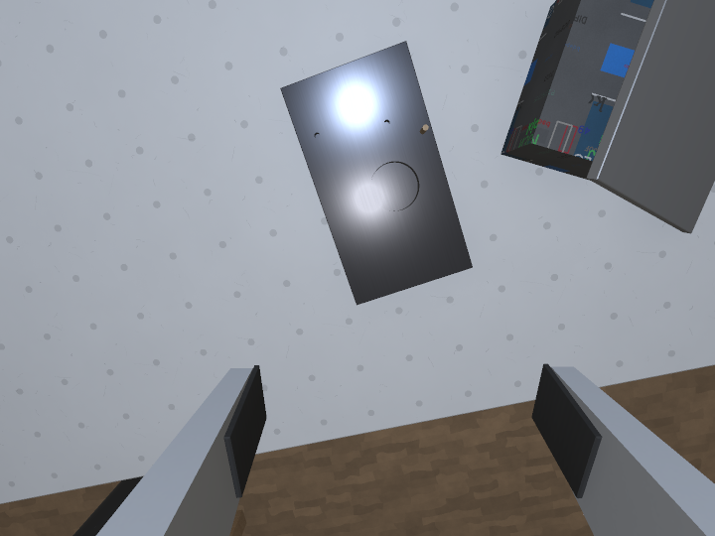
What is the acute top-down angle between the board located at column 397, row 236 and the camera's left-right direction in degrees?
71
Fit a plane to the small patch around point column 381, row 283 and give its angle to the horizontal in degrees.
0
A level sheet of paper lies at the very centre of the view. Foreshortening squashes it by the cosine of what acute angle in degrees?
10
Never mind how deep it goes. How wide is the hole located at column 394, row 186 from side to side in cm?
4
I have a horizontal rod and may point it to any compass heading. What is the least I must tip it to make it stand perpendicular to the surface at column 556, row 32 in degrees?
0
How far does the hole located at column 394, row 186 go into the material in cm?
1
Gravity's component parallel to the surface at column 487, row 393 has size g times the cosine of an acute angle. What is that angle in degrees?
90
